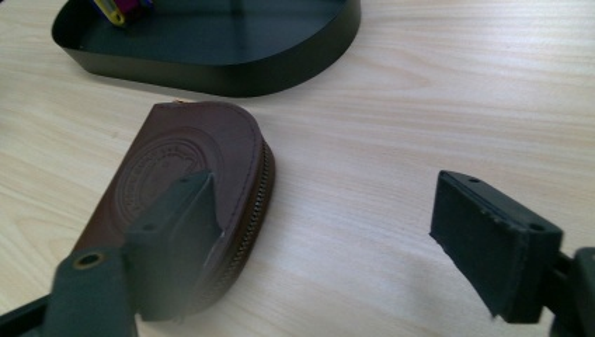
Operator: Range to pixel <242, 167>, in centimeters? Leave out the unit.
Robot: 14.6
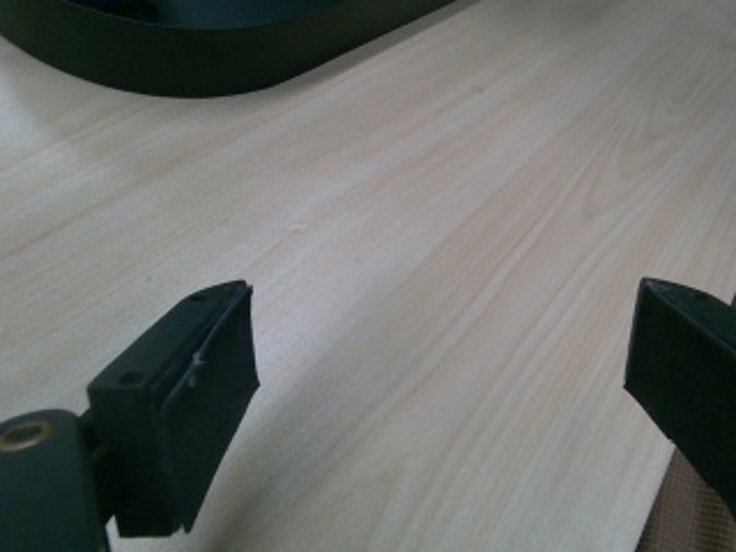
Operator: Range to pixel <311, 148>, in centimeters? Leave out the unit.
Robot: 19.5
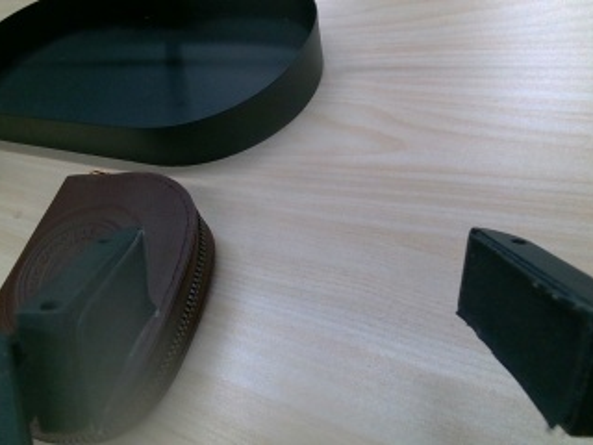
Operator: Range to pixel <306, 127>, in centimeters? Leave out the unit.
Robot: 22.5
